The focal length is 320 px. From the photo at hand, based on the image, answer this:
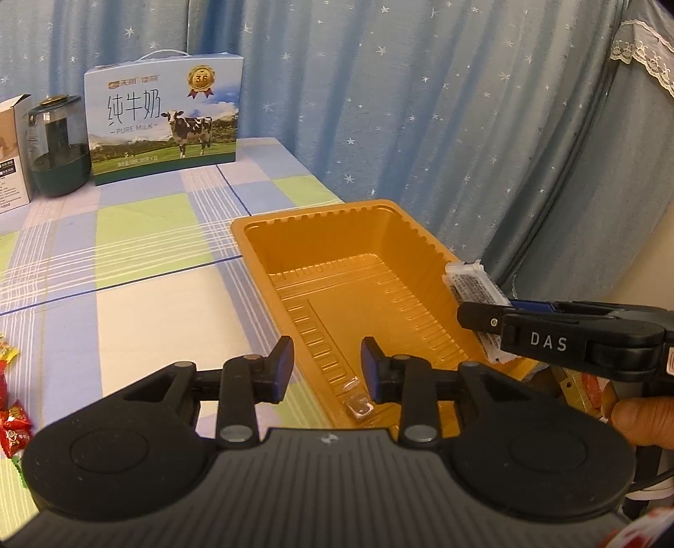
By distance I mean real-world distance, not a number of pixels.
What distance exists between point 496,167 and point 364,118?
47.7 centimetres

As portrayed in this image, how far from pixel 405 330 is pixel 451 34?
2.669ft

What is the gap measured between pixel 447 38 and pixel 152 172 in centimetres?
80.3

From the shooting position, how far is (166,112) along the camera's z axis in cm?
42.9

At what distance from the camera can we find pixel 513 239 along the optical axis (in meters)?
1.12

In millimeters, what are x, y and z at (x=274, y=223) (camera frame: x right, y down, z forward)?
(-57, -46, 327)

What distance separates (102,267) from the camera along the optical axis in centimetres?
30.5

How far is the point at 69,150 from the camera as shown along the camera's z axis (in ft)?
1.23

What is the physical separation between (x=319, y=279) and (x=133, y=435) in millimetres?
314

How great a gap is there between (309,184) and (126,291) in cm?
35.2

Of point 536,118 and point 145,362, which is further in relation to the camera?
point 536,118

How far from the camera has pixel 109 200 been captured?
0.40 meters

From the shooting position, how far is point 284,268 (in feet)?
1.18

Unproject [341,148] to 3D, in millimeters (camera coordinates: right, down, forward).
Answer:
(35, -320, 811)

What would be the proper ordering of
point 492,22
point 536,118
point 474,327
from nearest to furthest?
point 474,327, point 492,22, point 536,118

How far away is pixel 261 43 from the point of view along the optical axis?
1.844 feet

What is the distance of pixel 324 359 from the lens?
0.28 m

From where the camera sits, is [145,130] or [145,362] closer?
[145,362]

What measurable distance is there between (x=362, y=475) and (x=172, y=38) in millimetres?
729

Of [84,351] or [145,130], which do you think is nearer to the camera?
[84,351]

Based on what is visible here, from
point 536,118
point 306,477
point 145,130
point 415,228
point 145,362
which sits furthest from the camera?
point 536,118

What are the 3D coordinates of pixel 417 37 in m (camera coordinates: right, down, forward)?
(0.223, -0.577, 0.615)

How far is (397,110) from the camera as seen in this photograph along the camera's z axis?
753mm
